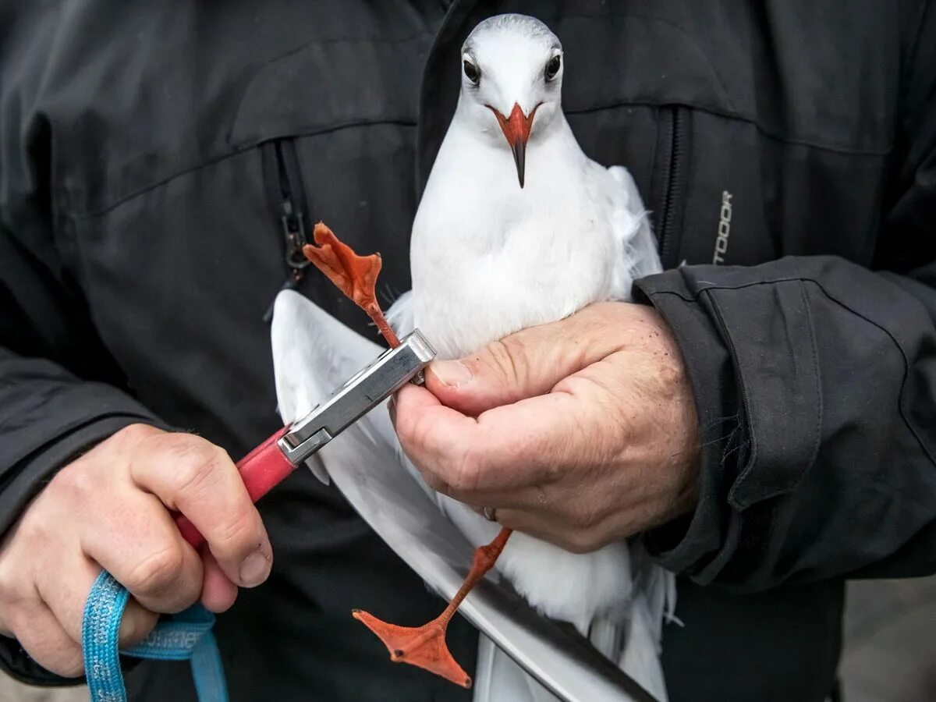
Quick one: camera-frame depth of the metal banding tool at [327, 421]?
0.461 m
